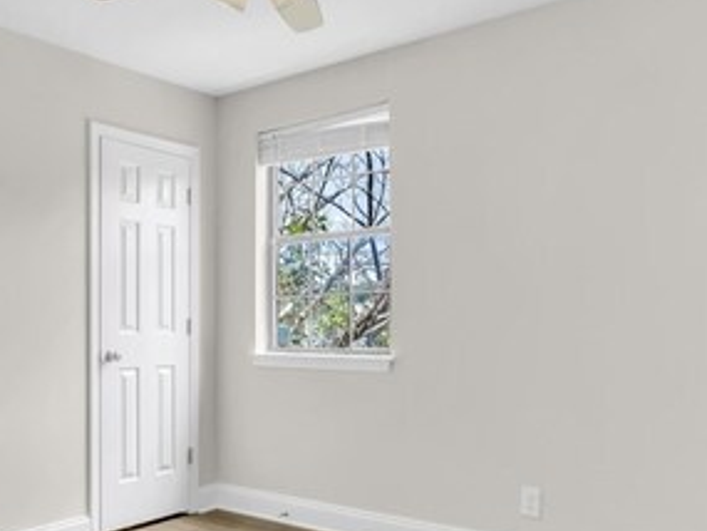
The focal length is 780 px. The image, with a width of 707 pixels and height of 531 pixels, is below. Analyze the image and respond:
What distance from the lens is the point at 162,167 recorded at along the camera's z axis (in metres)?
4.34

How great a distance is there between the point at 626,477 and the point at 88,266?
2.68 m

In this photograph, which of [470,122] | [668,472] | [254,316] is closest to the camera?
[668,472]

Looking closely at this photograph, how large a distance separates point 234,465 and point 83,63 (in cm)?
238

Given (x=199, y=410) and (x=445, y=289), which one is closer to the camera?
(x=445, y=289)

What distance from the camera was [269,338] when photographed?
4.49 metres

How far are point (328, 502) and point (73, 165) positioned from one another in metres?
2.19

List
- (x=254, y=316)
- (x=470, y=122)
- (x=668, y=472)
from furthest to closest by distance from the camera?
(x=254, y=316) → (x=470, y=122) → (x=668, y=472)

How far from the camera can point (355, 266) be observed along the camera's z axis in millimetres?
4218

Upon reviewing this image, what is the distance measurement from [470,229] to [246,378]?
5.29 feet

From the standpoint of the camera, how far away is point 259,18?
355cm

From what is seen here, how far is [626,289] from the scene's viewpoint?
3267mm

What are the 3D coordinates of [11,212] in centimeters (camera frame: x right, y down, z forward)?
(-161, -25, 351)

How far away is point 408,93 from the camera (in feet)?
12.9

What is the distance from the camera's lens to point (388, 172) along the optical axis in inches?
159

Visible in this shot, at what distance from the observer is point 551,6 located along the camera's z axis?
11.5ft

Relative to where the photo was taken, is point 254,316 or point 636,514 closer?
point 636,514

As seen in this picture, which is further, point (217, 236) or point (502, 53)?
point (217, 236)

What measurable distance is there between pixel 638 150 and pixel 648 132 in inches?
2.9

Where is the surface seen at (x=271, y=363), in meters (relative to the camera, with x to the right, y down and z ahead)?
(-0.47, 0.56, 4.34)

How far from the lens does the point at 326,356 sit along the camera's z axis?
13.6 feet

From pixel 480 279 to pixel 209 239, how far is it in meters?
1.76

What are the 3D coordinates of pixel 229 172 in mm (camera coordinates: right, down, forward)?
(-755, -548, 4638)
